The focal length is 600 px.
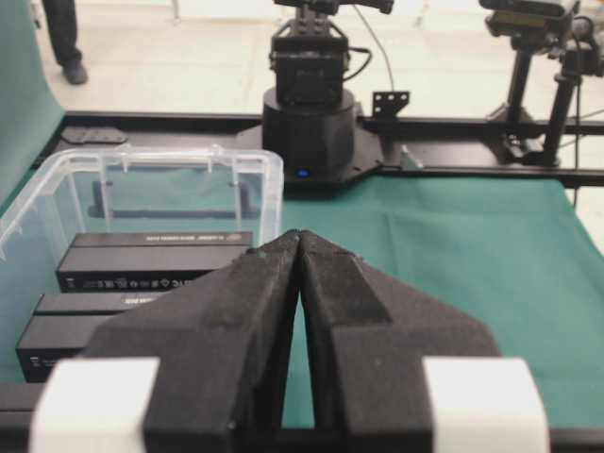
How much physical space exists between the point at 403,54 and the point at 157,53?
150.8cm

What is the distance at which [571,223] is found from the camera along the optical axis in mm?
739

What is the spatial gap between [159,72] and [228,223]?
116.11 inches

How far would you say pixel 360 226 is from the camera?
721 mm

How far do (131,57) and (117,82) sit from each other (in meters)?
0.447

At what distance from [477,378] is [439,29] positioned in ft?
14.846

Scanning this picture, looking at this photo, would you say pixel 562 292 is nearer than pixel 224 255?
No

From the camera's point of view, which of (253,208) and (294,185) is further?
(294,185)

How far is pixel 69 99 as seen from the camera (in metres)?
2.939

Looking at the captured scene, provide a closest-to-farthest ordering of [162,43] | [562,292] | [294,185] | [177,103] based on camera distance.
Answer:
[562,292]
[294,185]
[177,103]
[162,43]

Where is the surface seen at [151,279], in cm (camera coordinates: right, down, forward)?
(-11.2, 4.6, 48.0)

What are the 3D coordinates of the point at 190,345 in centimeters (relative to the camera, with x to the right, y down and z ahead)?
(-1.4, 1.7, 8.0)

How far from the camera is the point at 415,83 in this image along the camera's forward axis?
3265 millimetres

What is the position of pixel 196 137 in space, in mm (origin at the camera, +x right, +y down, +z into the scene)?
(-147, -131, 927)

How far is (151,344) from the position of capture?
0.264ft

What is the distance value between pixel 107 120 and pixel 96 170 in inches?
18.45

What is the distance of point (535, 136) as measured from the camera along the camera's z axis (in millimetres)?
970

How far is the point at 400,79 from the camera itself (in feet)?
10.904

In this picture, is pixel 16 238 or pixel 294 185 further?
pixel 294 185

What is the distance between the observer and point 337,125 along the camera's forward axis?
2.588ft

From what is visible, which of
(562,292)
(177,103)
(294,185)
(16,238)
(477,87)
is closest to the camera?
(16,238)

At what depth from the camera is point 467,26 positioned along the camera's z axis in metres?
4.311

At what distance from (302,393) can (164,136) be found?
55.5 centimetres
